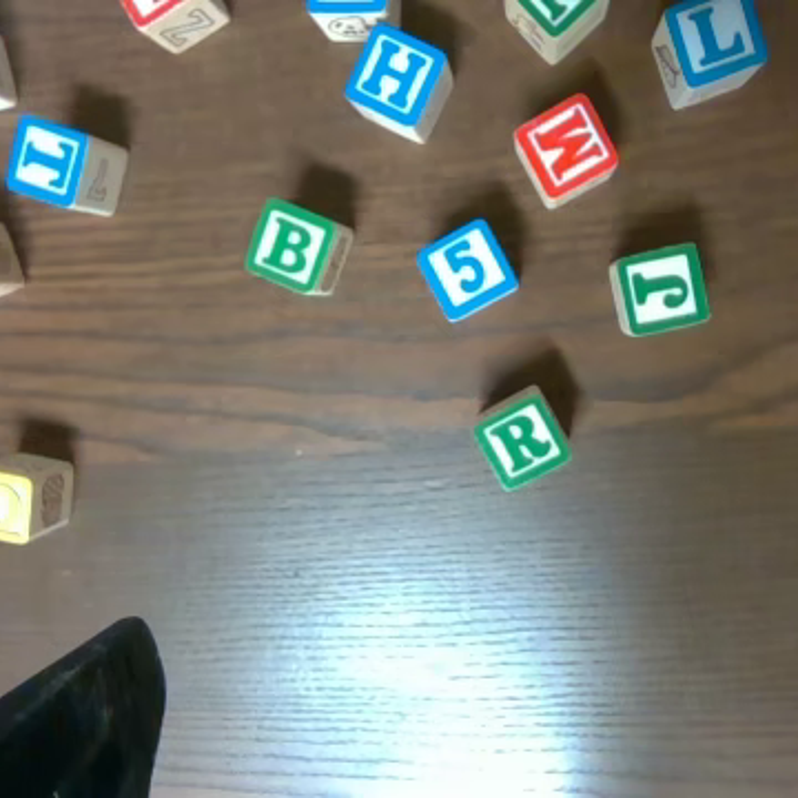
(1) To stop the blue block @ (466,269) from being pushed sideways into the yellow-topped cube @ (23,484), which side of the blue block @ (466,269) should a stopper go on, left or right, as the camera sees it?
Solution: left
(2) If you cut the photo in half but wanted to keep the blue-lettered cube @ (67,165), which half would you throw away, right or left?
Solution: right
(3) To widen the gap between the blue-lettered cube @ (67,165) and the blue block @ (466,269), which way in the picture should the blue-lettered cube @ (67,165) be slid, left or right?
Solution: left
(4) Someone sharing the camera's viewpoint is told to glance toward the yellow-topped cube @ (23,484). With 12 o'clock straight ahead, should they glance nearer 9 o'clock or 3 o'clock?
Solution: 9 o'clock
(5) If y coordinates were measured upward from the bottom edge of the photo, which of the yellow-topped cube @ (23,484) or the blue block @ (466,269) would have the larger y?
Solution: the blue block
